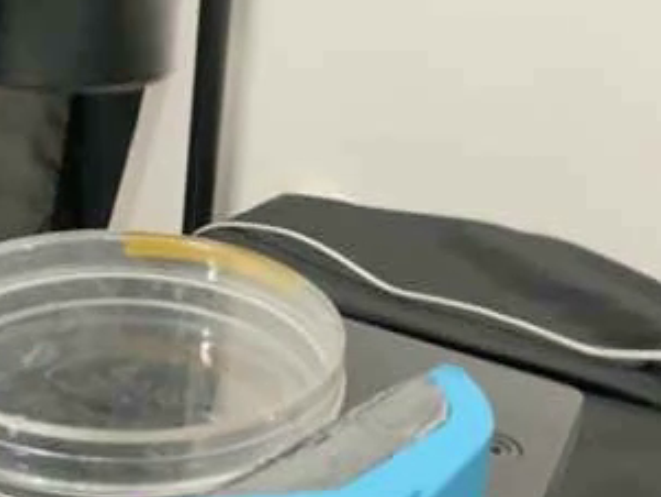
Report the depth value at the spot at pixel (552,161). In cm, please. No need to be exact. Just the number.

80

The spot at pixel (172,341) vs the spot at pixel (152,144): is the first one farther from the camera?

Nope.

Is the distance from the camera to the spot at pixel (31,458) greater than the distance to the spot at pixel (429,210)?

Nope.

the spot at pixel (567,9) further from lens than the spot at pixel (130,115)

Nope.

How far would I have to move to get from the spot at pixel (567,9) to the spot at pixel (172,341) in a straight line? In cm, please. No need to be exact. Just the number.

62

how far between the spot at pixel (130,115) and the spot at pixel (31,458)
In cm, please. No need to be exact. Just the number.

79

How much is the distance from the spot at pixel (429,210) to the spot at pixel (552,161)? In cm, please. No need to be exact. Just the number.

11

